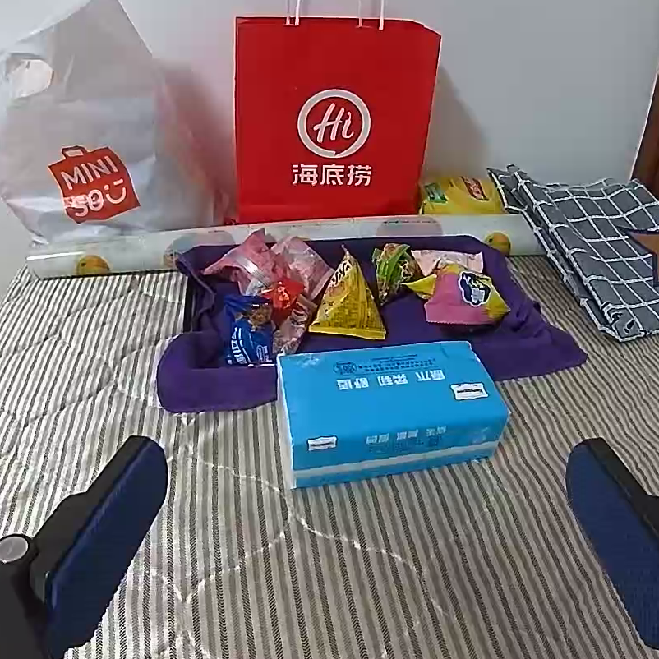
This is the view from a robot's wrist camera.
Prompt: For grasp planning: is the width of the blue tissue pack less than 0.05 metres? Write 1 for yes and 0 for no.
Response: 0

Prompt: Which direction in the image, down or up, should the red paper bag at [335, 117] be moved toward the yellow pyramid packet?
Response: down

Prompt: Which way, left or right, should the purple towel at [528, 343] be dragged across the image to reach the red paper bag at [335, 117]?
Response: left

